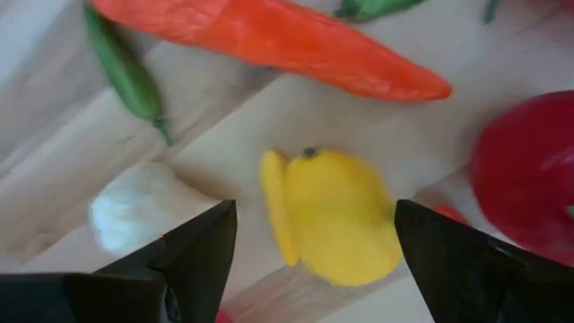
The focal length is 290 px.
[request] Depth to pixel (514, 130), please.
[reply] 10.5 centimeters.
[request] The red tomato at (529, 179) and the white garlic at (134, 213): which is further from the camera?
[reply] The white garlic.
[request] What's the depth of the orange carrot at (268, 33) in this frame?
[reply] 10.6 centimeters.
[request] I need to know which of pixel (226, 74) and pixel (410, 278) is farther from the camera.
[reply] Pixel (410, 278).
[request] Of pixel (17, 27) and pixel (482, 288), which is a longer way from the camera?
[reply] Pixel (17, 27).
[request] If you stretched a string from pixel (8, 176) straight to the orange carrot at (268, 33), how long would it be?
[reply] 16.4 centimeters.
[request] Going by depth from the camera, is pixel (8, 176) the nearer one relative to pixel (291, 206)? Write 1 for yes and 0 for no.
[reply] 0
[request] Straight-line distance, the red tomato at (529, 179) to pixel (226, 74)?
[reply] 12.5 centimeters.
